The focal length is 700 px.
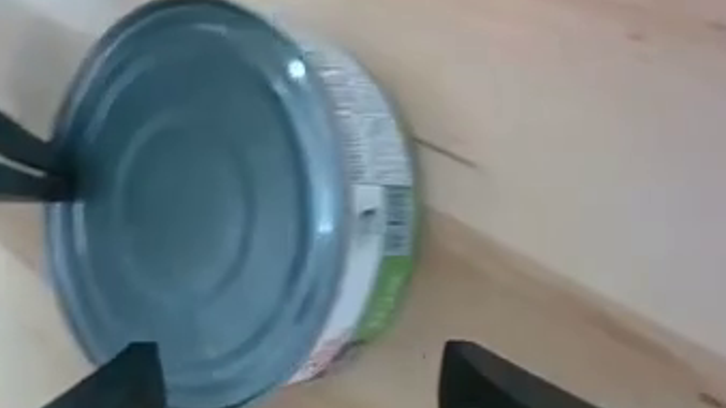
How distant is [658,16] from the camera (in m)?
0.129

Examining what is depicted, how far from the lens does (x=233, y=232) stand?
0.437 ft

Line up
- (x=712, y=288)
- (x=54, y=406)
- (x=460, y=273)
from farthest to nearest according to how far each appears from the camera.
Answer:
(x=460, y=273) → (x=712, y=288) → (x=54, y=406)

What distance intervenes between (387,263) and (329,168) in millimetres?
24

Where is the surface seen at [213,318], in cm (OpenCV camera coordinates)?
(-3.0, 2.3, 13.5)

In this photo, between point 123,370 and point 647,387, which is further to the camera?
point 647,387

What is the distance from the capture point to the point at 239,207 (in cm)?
13.3

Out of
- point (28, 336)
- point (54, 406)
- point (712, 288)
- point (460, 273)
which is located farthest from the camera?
point (28, 336)

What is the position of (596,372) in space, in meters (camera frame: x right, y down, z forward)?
(0.041, 0.031, 0.132)

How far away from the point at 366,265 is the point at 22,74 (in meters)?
0.159

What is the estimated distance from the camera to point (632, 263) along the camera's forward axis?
0.424 feet

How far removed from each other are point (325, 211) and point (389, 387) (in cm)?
5.0

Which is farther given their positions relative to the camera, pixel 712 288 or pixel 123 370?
pixel 712 288

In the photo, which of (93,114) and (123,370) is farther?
(93,114)

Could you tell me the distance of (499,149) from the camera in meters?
0.142

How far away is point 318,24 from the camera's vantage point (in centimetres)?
16.4

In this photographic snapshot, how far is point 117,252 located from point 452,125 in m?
0.076

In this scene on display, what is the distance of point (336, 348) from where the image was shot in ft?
0.444

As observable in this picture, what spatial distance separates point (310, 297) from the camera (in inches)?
4.90

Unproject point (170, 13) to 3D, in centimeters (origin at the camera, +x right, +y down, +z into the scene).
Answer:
(-3.9, -3.8, 14.0)

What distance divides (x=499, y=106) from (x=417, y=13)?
0.088 feet

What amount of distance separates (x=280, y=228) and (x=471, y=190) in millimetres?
40

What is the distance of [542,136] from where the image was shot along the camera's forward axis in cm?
13.7
